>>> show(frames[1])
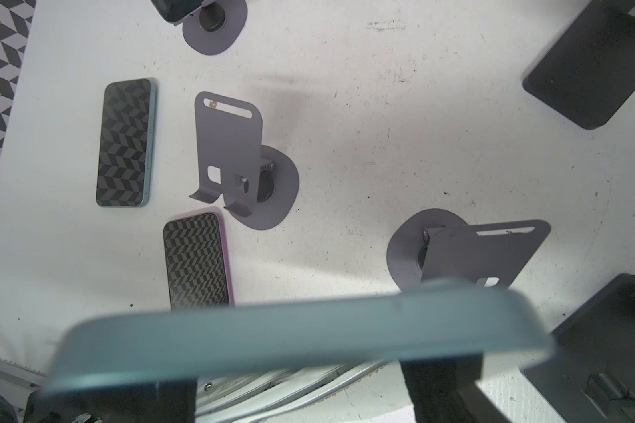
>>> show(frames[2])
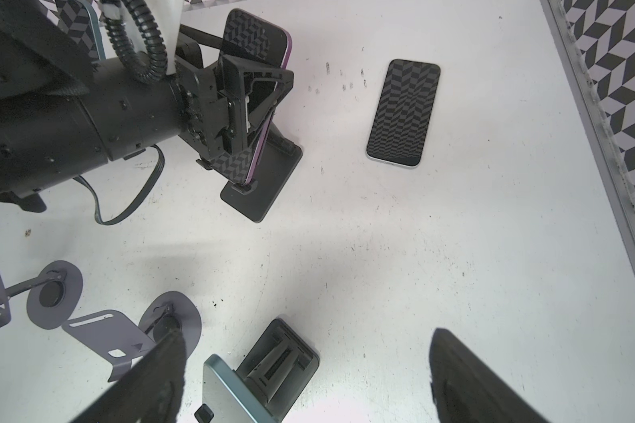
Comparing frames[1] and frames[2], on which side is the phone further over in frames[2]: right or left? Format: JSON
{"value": "right"}
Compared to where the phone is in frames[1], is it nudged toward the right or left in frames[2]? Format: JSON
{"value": "right"}
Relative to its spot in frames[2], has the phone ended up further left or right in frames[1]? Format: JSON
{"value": "left"}
